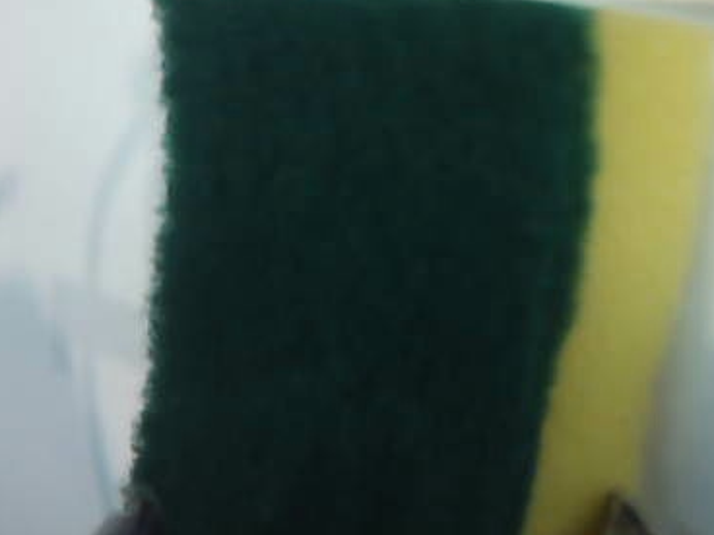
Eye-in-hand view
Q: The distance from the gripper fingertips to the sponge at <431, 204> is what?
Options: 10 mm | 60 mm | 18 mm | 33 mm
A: 33 mm
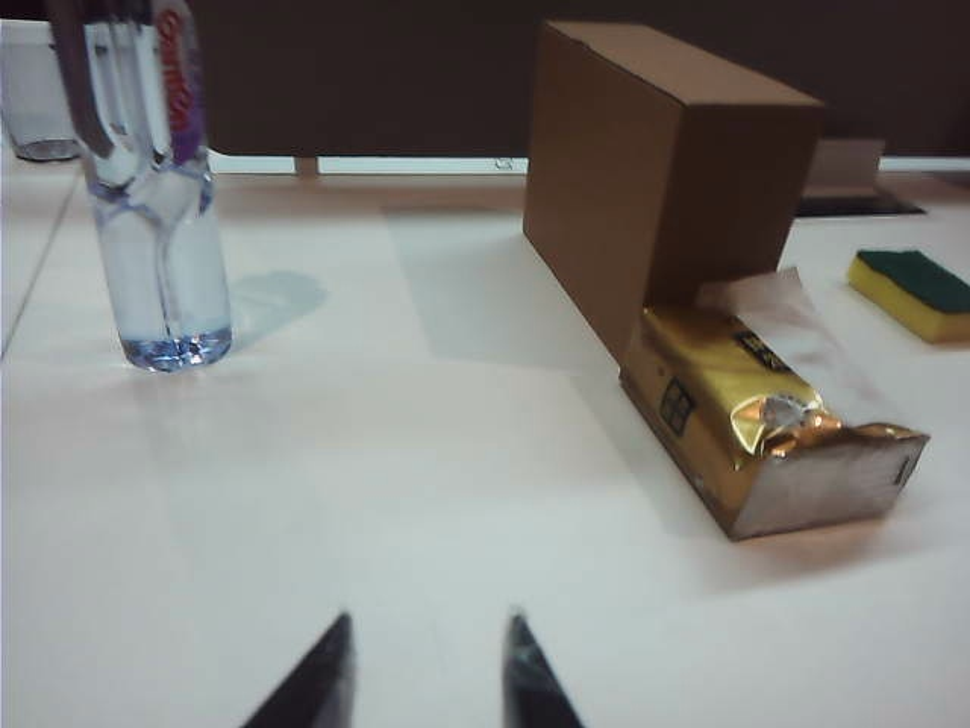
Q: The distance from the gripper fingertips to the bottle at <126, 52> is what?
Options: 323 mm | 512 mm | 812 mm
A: 323 mm
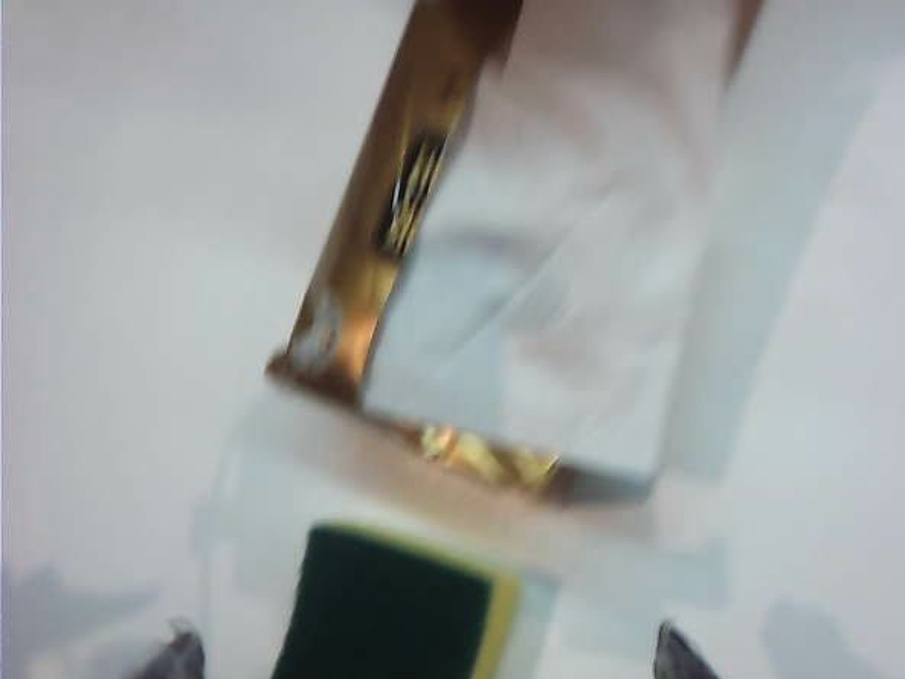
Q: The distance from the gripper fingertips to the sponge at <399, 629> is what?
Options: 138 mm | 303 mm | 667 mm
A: 138 mm
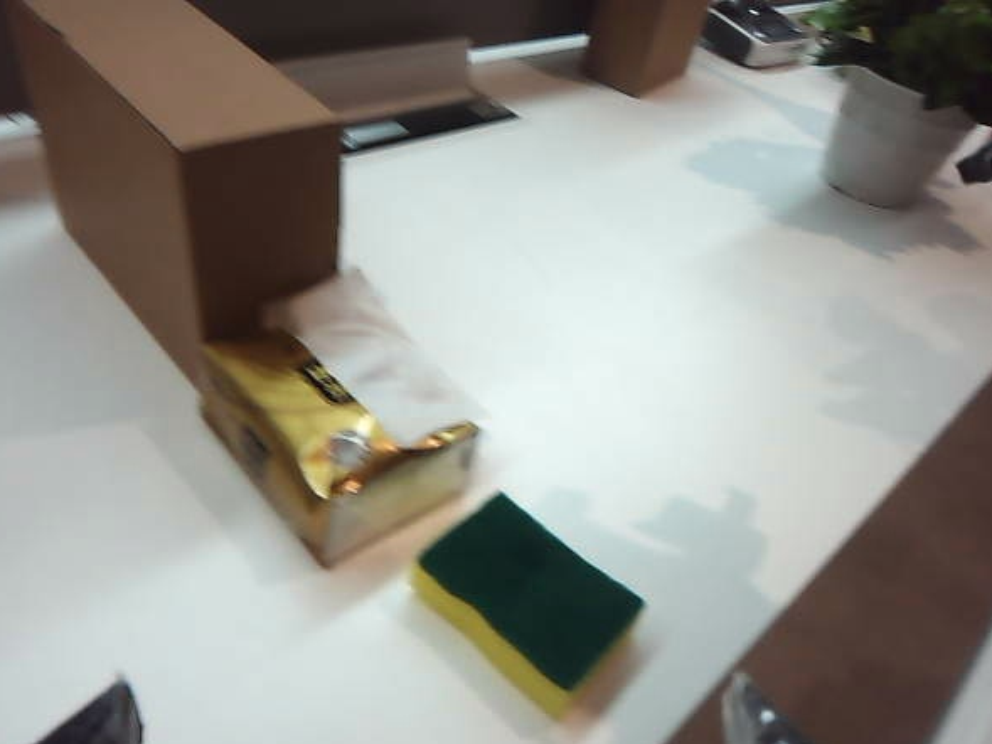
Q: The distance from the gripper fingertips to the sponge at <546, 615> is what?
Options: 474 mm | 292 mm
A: 292 mm
